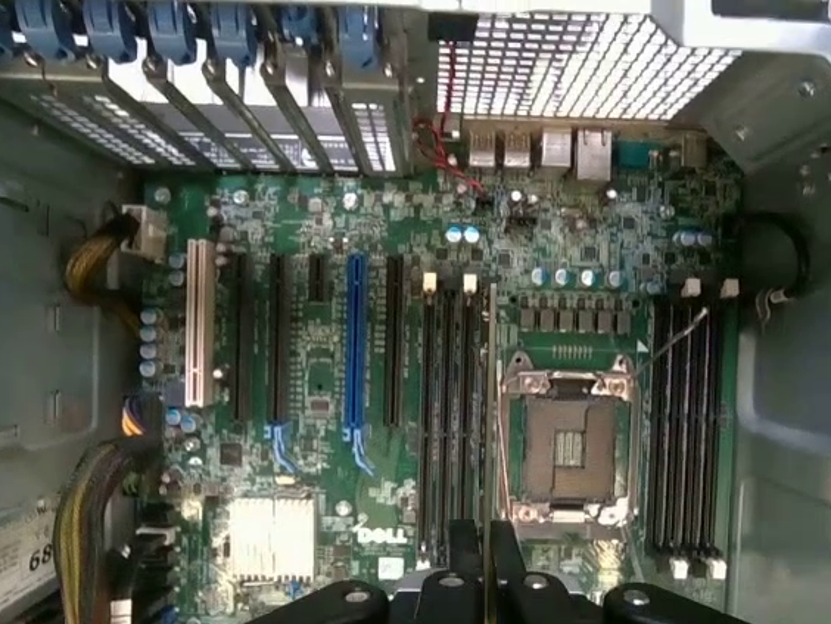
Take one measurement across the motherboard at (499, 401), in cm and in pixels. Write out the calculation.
Physical span ≈ 30.4 cm
Endpoints: (165, 413), (732, 394)
Span in the image = √((732 − 165)² + (413 − 394)²) = 567 px
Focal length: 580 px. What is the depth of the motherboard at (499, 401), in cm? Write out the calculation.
Distance from the camera = focal length × physical span ÷ span in the image = 580 × 30.4 ÷ 567 = 31.1 cm
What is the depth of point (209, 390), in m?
0.303
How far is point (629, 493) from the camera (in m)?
0.315
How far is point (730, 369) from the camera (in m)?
0.314
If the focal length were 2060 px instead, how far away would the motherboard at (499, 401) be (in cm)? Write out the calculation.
Distance from the camera = focal length × physical span ÷ span in the image = 2060 × 30.4 ÷ 567 = 110.4 cm
